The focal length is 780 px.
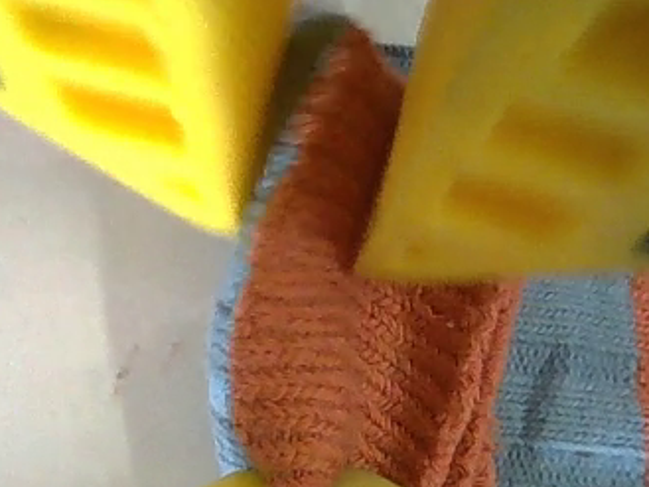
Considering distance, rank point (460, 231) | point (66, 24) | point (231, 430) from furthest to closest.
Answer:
point (231, 430) > point (460, 231) > point (66, 24)

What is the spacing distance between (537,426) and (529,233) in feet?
0.172

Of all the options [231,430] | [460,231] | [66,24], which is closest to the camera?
[66,24]

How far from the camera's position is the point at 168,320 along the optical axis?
109mm

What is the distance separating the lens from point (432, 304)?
0.344ft

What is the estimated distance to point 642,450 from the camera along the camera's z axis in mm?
110

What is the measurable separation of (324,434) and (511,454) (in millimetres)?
30

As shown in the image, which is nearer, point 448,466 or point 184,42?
point 184,42

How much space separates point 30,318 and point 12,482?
0.022 meters

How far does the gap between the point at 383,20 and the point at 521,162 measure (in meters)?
0.077

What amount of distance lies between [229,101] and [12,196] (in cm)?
5.5

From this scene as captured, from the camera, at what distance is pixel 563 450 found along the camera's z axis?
108 millimetres

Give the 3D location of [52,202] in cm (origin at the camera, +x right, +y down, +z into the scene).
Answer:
(-3.9, -0.6, 11.0)

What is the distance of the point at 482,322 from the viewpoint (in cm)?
10.5

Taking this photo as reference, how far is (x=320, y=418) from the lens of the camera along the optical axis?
0.093 metres

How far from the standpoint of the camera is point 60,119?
0.201 feet

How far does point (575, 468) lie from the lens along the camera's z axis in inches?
4.23

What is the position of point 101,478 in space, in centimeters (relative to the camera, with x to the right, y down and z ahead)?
(-3.0, 3.2, 10.4)

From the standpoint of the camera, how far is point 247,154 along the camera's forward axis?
0.087m

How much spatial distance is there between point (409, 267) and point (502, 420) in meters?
0.036

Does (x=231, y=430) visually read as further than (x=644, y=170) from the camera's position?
Yes

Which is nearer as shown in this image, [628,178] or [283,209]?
[628,178]

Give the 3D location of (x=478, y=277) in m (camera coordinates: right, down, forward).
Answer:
(0.016, 0.003, 0.082)
